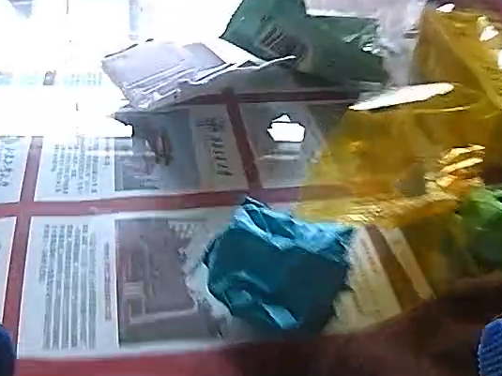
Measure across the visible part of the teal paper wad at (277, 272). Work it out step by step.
Actual size ≈ 5.0 cm
Endpoints: (204, 252), (345, 291)
Size in the image = sqrt((345 - 204)^2 + (291 - 252)^2) = 146 px
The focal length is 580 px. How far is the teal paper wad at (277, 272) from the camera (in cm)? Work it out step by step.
Distance = focal length * actual size / size in the image = 580 * 5.0 / 146 = 19.9 cm
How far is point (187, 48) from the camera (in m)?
0.334
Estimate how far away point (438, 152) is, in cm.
24.9
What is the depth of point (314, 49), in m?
0.329
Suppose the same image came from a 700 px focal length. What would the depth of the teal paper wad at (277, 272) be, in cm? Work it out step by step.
Distance = focal length * actual size / size in the image = 700 * 5.0 / 146 = 24.0 cm
